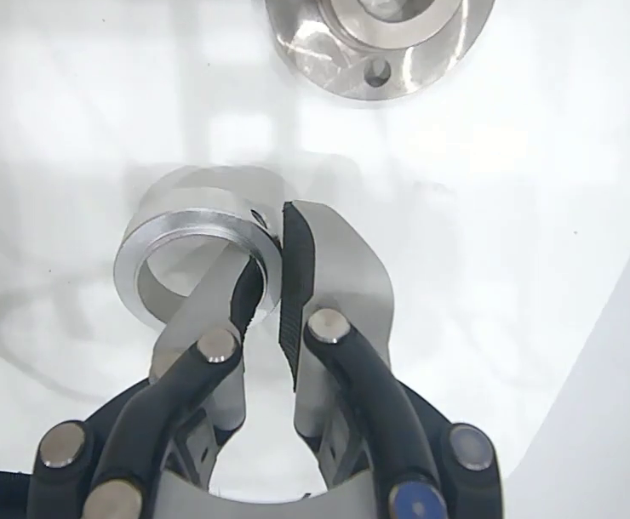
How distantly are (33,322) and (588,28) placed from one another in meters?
0.215

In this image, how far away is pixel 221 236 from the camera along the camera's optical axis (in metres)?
0.117

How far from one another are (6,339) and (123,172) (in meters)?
0.096

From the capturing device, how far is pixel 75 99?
11.4cm

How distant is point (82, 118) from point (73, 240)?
4.5 cm

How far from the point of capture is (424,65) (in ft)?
0.356

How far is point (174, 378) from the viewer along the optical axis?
81 mm

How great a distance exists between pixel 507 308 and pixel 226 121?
120mm

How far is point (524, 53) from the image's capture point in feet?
0.364

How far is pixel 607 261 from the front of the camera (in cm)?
15.1

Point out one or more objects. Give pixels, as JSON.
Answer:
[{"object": "small metal ring", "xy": [193, 258]}]

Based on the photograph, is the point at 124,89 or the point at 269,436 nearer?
the point at 124,89

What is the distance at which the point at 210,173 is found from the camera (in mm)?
129

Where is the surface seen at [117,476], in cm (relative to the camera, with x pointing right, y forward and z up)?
(-2.9, 6.4, -3.3)

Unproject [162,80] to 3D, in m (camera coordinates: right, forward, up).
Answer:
(-0.044, 0.113, 0.051)

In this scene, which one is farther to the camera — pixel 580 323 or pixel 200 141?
pixel 580 323

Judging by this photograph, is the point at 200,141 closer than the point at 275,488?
Yes

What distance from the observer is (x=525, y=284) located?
15.3 cm
